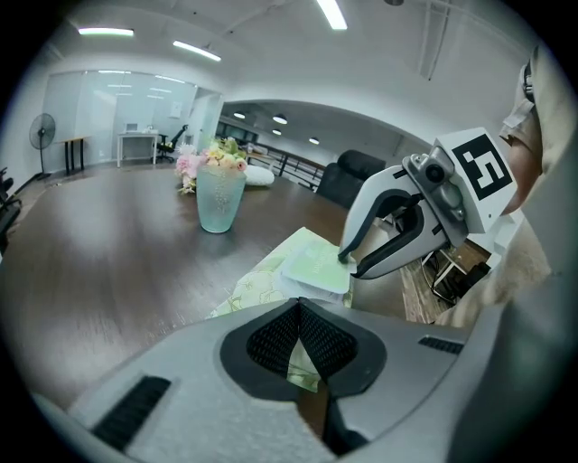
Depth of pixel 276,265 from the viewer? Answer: 13.5 centimetres.
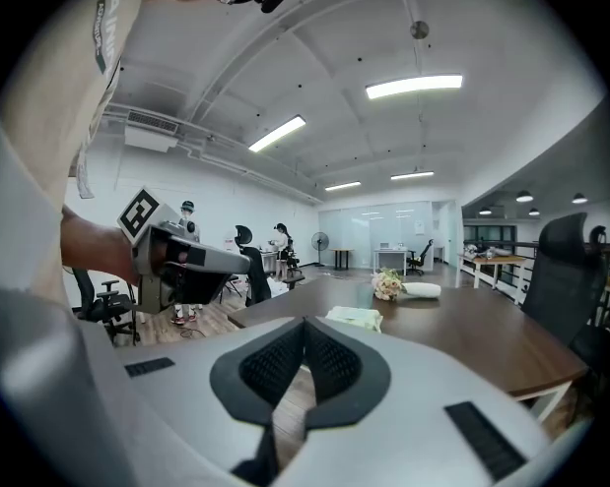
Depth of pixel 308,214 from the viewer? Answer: 624.7 centimetres.
